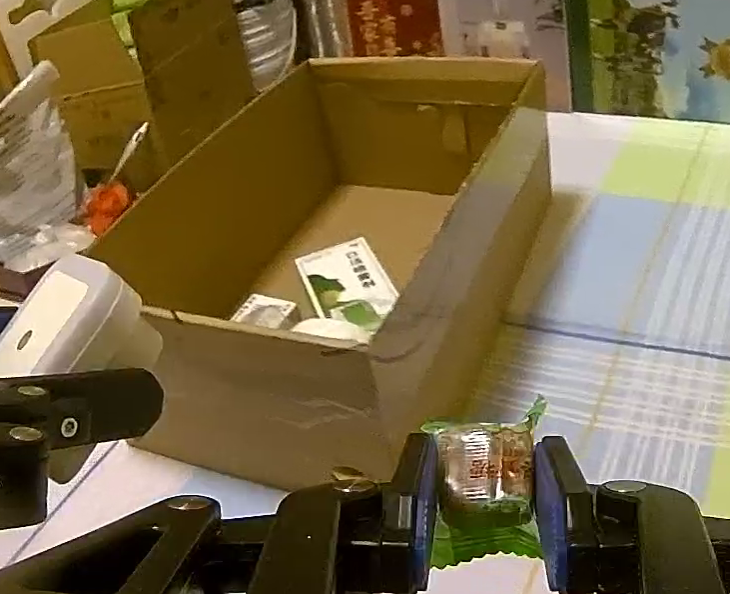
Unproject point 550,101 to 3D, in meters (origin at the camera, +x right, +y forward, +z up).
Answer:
(0.193, 0.753, 0.207)

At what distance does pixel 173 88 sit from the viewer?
1381 mm

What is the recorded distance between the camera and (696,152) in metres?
0.647

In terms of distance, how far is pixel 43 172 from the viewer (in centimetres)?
126.8

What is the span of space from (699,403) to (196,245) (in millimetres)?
362

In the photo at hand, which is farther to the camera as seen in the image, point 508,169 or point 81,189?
point 81,189

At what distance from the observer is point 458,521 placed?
0.121 metres

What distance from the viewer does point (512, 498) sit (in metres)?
0.117

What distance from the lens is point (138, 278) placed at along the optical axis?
1.587 ft

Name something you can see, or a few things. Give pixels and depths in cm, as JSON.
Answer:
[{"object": "green-wrapped candy", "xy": [484, 469], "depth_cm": 12.2}, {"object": "box", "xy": [288, 394], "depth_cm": 36.6}]

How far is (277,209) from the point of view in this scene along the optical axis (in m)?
0.628

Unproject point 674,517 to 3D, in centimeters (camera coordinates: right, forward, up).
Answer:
(3.7, 8.4, -2.8)

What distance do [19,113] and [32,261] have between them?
0.264m

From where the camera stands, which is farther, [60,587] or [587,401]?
[587,401]

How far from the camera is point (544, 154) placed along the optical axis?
0.581 meters

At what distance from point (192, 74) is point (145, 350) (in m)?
1.345

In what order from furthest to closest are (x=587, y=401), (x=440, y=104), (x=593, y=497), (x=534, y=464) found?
(x=440, y=104) → (x=587, y=401) → (x=534, y=464) → (x=593, y=497)

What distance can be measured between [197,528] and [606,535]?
5.3cm
